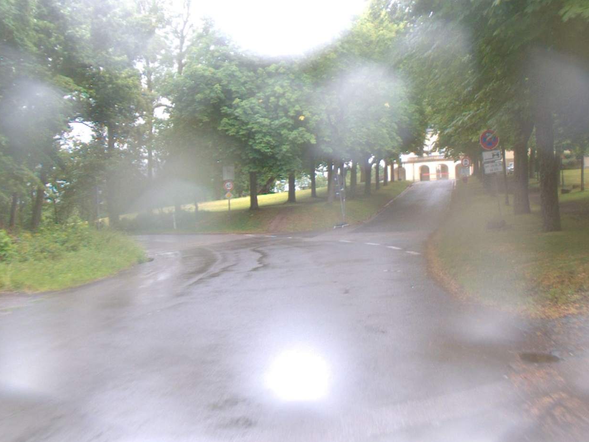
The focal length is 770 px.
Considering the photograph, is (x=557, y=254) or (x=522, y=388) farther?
(x=557, y=254)

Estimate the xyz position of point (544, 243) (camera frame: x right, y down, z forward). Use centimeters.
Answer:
(553, 48, 1703)

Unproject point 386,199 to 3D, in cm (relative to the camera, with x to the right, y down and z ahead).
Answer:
(798, -181, 6678)

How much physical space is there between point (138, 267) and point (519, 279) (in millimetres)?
15638

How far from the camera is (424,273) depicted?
54.1ft

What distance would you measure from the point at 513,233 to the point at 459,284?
8.39 meters

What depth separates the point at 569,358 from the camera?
7.60 meters

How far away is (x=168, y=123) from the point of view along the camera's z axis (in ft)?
165

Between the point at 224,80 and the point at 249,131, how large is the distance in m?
3.34

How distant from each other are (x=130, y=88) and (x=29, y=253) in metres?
13.7

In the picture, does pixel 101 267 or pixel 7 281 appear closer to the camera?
pixel 7 281

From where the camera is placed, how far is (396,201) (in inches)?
2603

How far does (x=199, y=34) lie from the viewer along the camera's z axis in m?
48.9

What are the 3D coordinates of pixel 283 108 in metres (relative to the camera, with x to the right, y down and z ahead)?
(-0.68, -6.41, 45.87)

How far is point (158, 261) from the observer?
90.8 feet

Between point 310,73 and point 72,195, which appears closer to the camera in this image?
point 310,73

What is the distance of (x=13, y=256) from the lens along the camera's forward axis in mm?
21440

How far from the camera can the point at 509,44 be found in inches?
524

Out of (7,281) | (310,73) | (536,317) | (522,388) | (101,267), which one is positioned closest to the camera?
(522,388)

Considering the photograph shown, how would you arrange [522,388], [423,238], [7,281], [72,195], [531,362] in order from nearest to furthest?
[522,388] < [531,362] < [7,281] < [423,238] < [72,195]

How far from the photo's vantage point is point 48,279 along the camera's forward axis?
59.8 ft

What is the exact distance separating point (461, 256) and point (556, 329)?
29.8ft

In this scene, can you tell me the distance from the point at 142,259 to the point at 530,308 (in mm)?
19493
